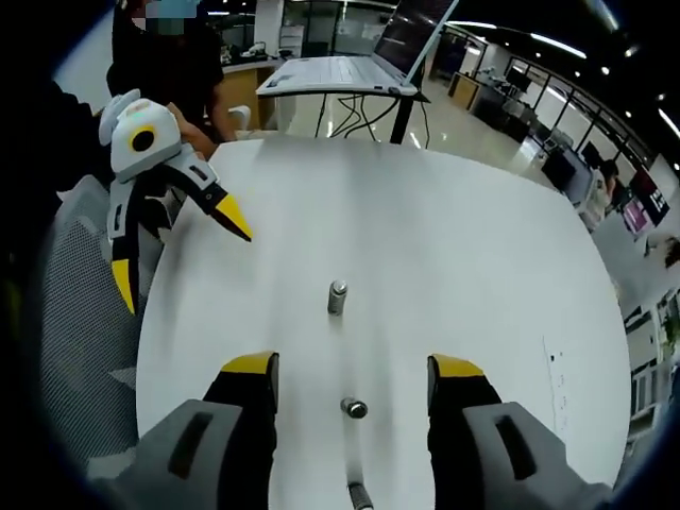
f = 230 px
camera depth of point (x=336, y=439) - 6.5 in
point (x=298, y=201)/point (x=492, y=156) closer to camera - point (x=298, y=201)
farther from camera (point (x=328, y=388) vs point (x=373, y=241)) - point (x=373, y=241)
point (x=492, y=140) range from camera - 104.3 in
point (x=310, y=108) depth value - 85.2 in
